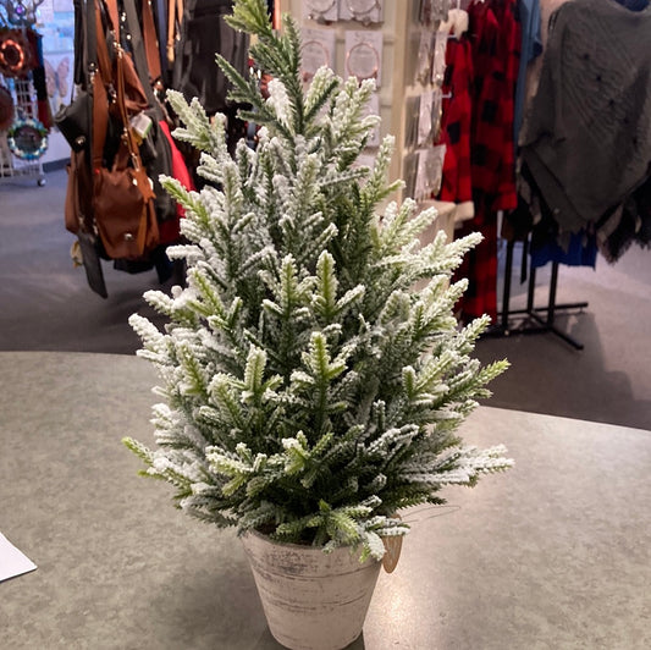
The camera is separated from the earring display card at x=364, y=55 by 370.6cm.
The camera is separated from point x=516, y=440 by 273.9cm.
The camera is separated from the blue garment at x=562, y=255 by 471.3cm.
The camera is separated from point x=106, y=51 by 406.3cm.
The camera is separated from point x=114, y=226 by 429.9cm.
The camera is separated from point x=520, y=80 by 445.6cm.
